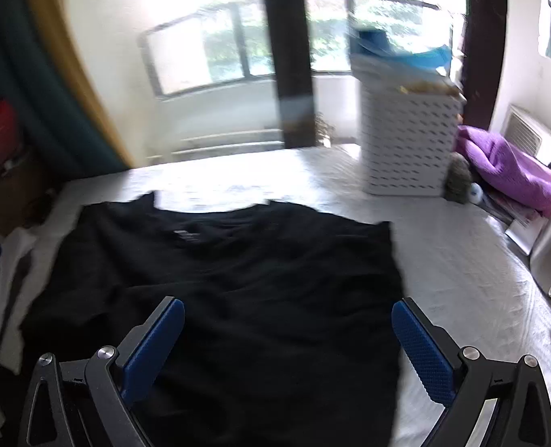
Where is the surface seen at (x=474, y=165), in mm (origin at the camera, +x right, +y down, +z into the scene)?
(239, -72, 223)

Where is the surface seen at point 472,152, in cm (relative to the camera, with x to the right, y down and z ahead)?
(23.8, -8.8, 22.4)

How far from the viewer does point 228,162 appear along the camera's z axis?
14.23 inches

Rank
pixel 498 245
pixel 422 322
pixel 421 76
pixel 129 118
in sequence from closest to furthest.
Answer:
1. pixel 422 322
2. pixel 421 76
3. pixel 498 245
4. pixel 129 118

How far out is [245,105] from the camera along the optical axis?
412 mm

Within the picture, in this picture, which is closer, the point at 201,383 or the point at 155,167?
the point at 201,383

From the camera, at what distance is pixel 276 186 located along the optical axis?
30.3cm

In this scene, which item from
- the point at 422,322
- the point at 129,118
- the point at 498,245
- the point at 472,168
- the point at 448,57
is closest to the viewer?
the point at 422,322

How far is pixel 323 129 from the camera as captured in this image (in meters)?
0.417

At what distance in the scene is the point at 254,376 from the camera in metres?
0.151

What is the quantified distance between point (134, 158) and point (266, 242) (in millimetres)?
376

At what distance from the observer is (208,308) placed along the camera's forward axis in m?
0.188

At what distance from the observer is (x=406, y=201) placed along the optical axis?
0.245m

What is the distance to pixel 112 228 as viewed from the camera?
0.890 ft

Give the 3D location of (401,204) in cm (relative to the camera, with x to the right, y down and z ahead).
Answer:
(13.6, -2.1, 24.4)

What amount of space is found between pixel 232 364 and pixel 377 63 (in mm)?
268

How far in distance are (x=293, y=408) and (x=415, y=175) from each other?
24.3 centimetres

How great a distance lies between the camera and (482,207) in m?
0.214

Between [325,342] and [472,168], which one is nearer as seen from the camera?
[325,342]

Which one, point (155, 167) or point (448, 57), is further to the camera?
point (155, 167)

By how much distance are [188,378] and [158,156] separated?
0.446 m

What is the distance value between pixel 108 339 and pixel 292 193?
9.99 inches

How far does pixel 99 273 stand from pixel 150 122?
0.333 metres
